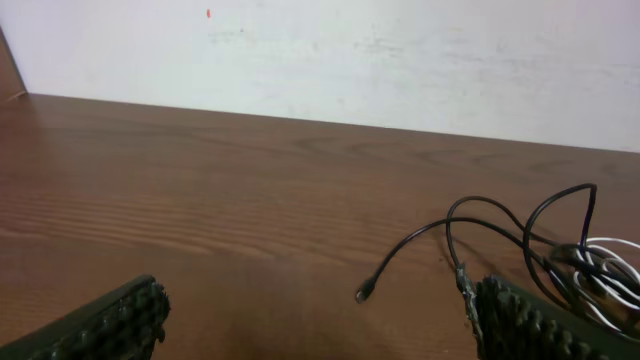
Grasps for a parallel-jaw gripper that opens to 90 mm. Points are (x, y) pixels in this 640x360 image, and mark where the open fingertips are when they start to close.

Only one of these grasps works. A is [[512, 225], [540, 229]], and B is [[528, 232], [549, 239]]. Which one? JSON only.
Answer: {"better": "A", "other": "finger_hits_object"}

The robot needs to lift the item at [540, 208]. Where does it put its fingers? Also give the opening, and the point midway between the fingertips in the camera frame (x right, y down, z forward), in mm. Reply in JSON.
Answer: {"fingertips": [[516, 219], [542, 230]], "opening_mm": 29, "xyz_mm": [253, 54, 394]}

